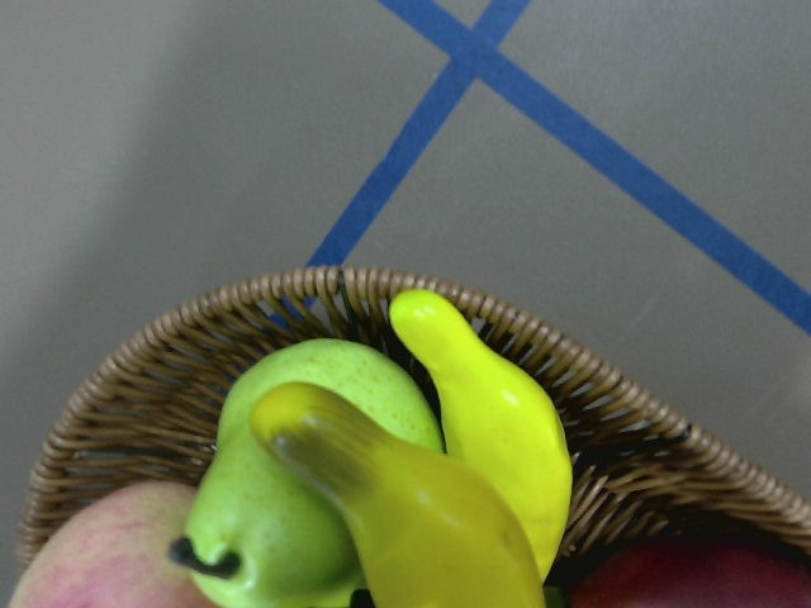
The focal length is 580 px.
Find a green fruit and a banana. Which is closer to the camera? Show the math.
Green fruit: pixel (271, 545), depth ≈ 12.5 cm
Banana: pixel (502, 427), depth ≈ 15.5 cm
Comparison: 12.5 < 15.5
Closer to the camera: green fruit
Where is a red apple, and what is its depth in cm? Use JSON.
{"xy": [105, 560], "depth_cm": 15.7}
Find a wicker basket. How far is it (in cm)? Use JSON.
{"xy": [654, 474], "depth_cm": 18.2}
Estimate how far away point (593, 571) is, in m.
0.186
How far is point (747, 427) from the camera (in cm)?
20.0
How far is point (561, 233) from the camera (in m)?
0.194
